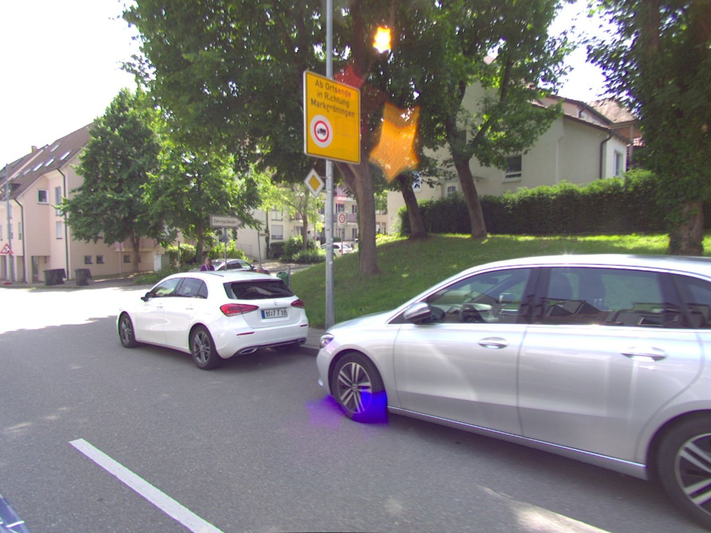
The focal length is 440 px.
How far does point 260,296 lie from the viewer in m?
6.50

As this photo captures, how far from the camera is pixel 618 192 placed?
52.9 ft

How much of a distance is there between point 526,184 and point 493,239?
6.95 m

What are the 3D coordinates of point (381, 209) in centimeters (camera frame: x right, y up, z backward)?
(323, 696, -5631)

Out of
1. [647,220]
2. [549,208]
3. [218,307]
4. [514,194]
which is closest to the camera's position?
[218,307]

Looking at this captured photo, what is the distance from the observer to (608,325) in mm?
2862

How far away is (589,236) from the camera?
16443mm

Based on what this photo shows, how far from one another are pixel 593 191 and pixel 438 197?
996 centimetres

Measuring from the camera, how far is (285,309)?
21.9ft

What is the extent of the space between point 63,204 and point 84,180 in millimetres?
4009

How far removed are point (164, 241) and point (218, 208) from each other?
9053 mm

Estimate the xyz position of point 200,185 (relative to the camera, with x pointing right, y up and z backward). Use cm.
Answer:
(-1121, 565, -3141)

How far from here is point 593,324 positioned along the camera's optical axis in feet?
9.81

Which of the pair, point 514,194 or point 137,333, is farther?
point 514,194

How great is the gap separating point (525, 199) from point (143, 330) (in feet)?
52.3

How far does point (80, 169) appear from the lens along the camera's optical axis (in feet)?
101

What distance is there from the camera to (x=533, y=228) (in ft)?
61.1

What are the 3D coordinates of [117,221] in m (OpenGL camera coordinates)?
(-16.50, 3.02, -29.76)

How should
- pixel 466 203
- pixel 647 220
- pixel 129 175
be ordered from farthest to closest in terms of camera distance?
pixel 129 175
pixel 466 203
pixel 647 220

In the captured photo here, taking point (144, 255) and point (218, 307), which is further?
point (144, 255)

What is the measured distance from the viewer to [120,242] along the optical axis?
30248 mm

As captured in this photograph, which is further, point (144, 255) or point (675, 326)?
point (144, 255)

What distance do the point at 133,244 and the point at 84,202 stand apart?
497cm
